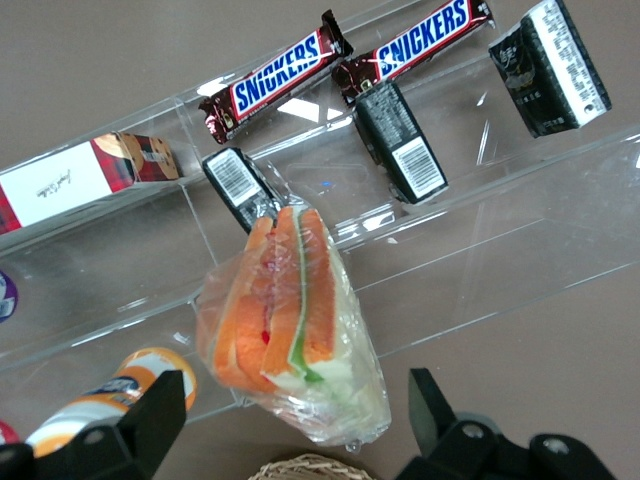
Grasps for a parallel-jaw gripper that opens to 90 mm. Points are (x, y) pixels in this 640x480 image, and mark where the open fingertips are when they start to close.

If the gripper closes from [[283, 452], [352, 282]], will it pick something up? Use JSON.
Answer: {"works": false, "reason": "slips"}

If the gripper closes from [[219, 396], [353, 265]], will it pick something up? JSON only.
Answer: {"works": true}

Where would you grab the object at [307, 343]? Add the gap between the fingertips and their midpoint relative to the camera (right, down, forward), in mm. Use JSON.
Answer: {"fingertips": [[219, 401], [356, 263]], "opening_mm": 84, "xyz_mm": [-16, 39, 160]}

